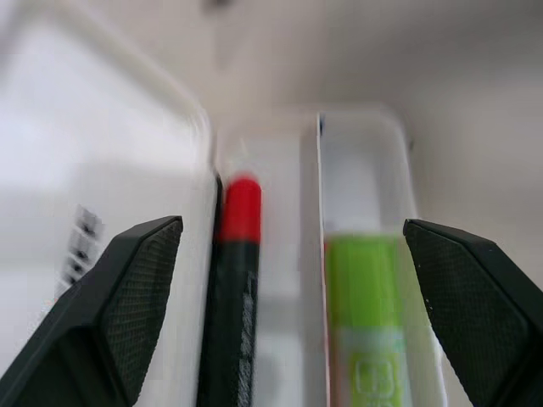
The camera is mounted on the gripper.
the spot at pixel x=292, y=186 distance from viewpoint: 14.8 cm
camera range to the spot at pixel x=318, y=272: 13.3 cm
farther object (the spot at pixel x=264, y=261 | the spot at pixel x=195, y=335): the spot at pixel x=264, y=261
the spot at pixel x=382, y=367 distance from lens: 11.5 cm
the spot at pixel x=235, y=235 observed depth: 13.4 cm
camera-to-spot at pixel x=390, y=138 distance: 15.3 cm
real distance the spot at pixel x=195, y=335 to the spot at pixel x=292, y=186: 7.2 cm
direct distance the spot at pixel x=318, y=272–the spot at pixel x=264, y=261: 2.2 cm
